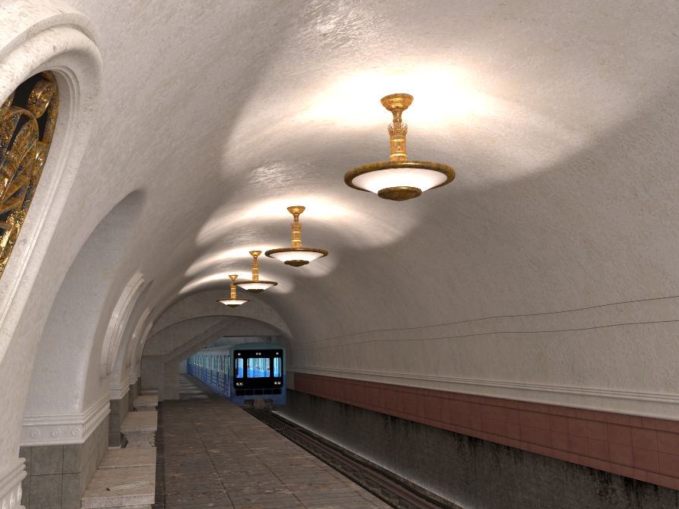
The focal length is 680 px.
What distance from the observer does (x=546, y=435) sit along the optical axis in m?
8.94

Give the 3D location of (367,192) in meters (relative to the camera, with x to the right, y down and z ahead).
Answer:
(0.40, -0.87, 9.65)

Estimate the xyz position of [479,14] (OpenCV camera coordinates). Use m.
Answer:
(0.98, -1.67, 4.74)

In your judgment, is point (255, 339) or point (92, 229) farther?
point (255, 339)

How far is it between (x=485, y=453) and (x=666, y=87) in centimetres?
727

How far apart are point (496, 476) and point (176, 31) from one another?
367 inches

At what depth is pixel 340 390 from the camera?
62.9 feet

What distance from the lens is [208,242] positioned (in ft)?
39.5

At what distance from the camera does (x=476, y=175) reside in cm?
780

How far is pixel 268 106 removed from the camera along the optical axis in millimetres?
5453

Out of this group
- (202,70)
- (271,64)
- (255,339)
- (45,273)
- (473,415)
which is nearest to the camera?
(45,273)

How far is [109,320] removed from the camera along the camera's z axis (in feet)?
22.7

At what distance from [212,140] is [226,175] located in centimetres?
184

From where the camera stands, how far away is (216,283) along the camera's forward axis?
22123 millimetres

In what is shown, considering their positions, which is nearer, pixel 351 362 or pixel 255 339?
pixel 351 362

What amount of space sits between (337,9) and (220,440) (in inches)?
431

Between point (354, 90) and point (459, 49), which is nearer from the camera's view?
point (459, 49)

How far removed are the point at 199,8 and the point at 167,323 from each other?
22.2 m

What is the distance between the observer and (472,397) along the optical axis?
36.4 feet

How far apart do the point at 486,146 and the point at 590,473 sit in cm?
421

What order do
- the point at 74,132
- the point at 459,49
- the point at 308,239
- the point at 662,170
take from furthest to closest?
the point at 308,239, the point at 662,170, the point at 459,49, the point at 74,132

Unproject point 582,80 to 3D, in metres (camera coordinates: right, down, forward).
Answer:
(1.92, -1.38, 5.39)

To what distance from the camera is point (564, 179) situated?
22.5ft
